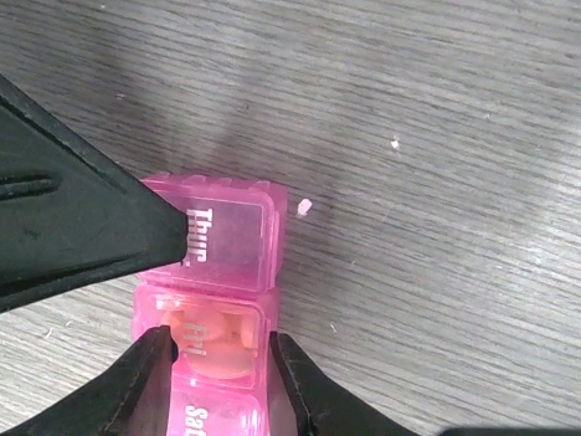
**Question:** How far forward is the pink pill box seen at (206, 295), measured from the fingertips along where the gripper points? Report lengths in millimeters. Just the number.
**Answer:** 5

